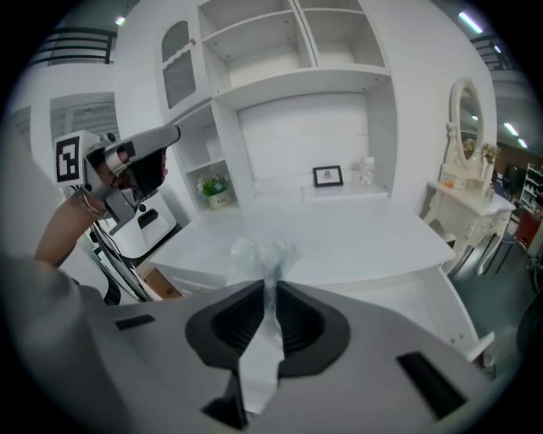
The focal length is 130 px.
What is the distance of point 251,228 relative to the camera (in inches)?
17.43

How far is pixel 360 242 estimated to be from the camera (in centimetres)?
29.5

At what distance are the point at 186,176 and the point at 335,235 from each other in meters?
0.702

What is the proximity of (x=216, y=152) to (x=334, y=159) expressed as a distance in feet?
2.299

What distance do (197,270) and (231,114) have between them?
67.6cm

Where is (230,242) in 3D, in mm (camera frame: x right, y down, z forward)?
(-133, 80, 391)

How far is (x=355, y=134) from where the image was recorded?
0.539 metres

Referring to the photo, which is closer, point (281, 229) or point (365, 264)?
point (365, 264)

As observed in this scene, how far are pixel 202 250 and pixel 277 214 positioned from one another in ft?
0.989

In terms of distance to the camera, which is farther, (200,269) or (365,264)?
(200,269)

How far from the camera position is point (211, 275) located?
0.985 feet

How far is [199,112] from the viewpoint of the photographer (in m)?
0.414

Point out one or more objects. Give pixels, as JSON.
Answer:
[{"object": "film", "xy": [261, 253]}]

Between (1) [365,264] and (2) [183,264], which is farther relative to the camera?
(2) [183,264]

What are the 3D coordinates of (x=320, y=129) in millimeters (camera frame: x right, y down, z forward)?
(248, -459, 565)

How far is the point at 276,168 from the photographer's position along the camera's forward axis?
2.346ft

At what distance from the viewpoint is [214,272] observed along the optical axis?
294 mm

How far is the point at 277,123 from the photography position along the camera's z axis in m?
0.584
